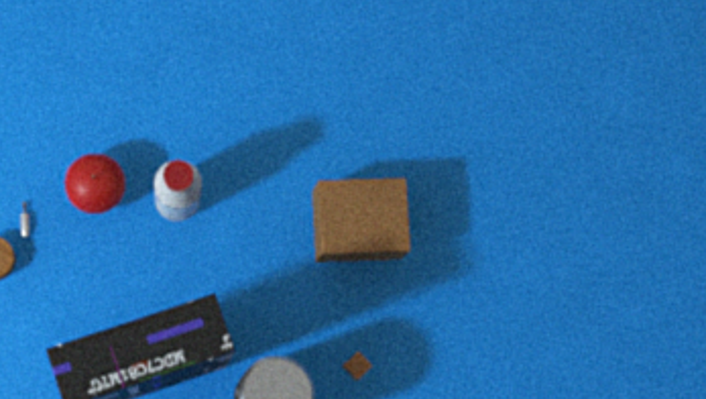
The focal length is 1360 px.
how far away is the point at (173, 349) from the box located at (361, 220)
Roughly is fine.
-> 1 ft
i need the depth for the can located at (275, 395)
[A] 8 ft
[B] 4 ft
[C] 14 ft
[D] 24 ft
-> B
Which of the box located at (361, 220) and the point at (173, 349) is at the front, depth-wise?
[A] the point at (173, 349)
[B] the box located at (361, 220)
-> A
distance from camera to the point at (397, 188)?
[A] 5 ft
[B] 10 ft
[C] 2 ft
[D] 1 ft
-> A
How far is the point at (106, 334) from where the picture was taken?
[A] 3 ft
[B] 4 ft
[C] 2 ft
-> B
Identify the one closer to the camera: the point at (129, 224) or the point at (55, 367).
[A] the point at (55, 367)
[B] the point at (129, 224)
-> A
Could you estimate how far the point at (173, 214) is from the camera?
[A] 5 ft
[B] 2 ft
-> A
